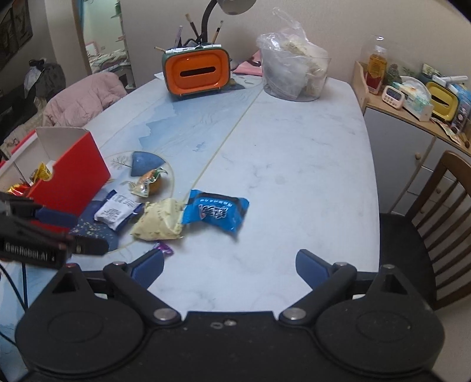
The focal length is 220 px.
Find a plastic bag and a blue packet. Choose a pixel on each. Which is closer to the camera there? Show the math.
Plastic bag: at (295, 65), depth ~ 48.8 cm
Blue packet: at (223, 211), depth ~ 27.9 cm
Depths: 27.9 < 48.8
Closer: blue packet
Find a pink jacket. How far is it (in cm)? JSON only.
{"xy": [85, 98], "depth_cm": 86.2}
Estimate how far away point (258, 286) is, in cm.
24.6
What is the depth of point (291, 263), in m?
0.26
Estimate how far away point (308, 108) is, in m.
0.53
